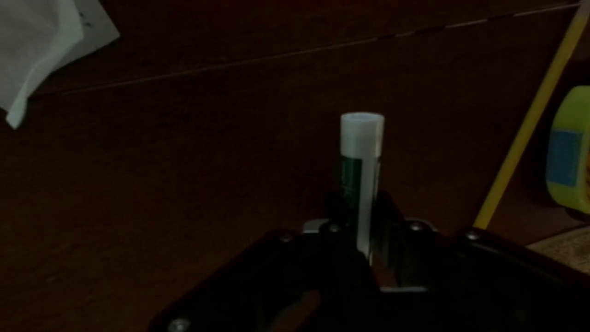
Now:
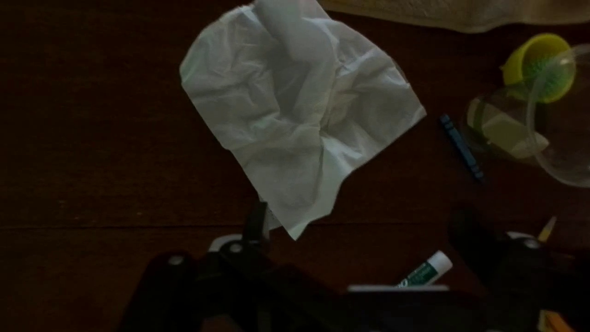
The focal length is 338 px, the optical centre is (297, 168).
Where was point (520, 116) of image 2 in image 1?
out of view
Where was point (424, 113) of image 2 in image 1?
out of view
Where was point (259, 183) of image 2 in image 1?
out of view
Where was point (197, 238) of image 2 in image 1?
out of view
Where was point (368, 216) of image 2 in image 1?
[224, 49]
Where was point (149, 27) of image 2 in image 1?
out of view
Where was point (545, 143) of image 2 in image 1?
out of view
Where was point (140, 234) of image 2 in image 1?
out of view
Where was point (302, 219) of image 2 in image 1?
[34, 75]
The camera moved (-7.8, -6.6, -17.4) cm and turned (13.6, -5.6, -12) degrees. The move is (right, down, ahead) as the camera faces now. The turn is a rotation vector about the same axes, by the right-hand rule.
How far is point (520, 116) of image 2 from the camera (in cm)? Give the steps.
In image 1: out of view, so can't triangulate
Depth ≈ 25.3 cm
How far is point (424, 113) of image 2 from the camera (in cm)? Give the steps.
In image 1: out of view, so can't triangulate
Depth ≈ 32.5 cm
